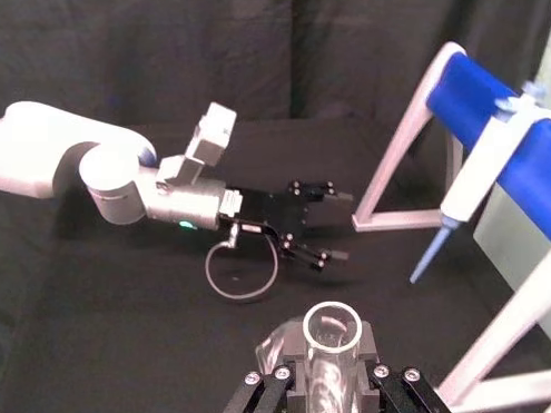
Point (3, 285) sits 1075 mm from the camera.
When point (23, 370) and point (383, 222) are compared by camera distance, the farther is point (383, 222).
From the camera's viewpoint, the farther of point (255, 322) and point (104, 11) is point (104, 11).
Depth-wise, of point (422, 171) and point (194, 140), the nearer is point (194, 140).
